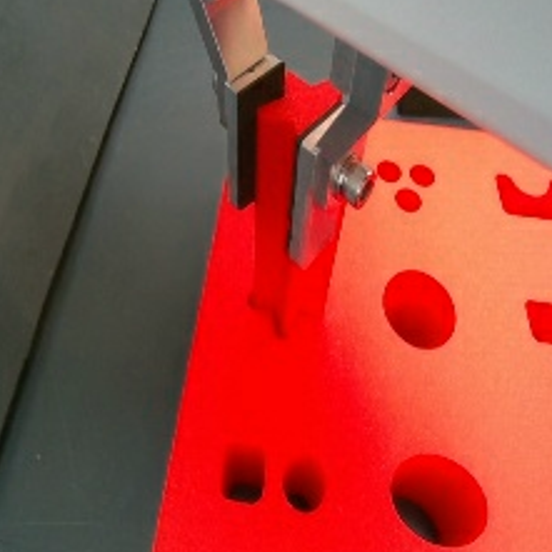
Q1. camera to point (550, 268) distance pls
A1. That's 212mm.

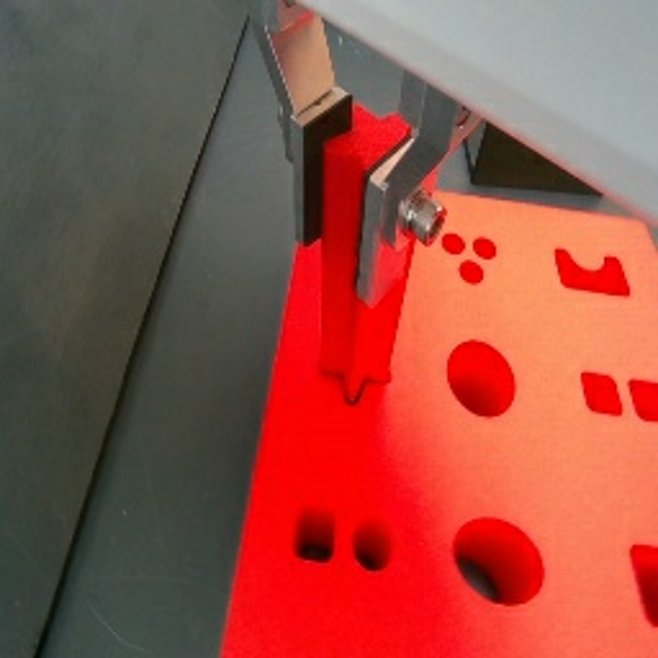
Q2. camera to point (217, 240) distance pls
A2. That's 327mm.

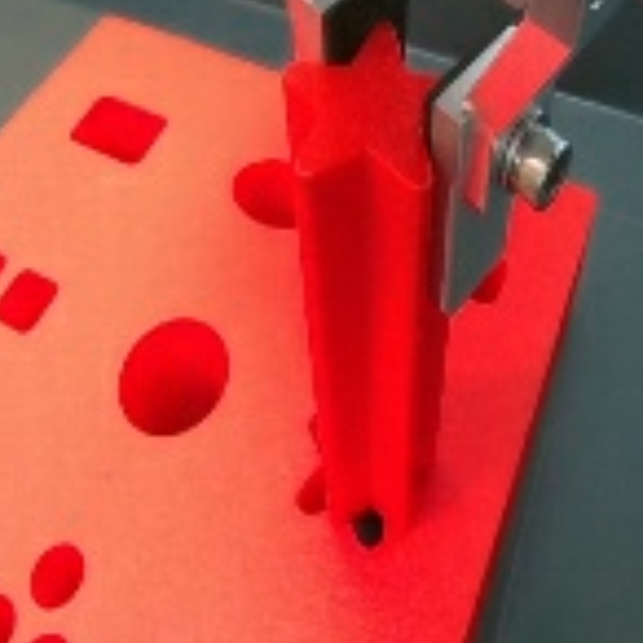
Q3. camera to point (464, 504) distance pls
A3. That's 195mm.

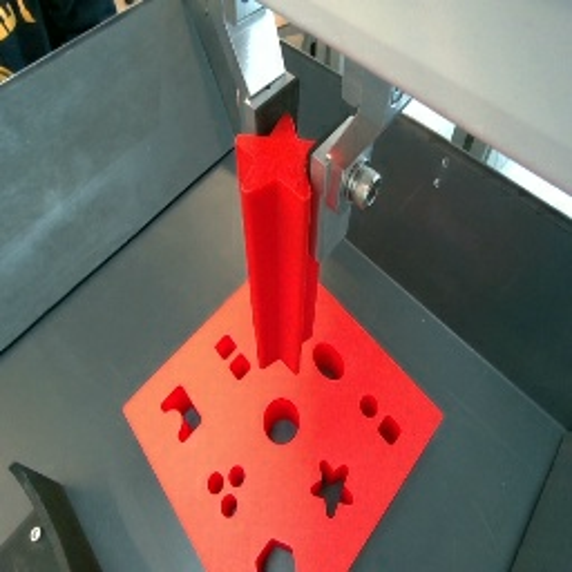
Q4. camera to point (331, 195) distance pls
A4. That's 114mm.

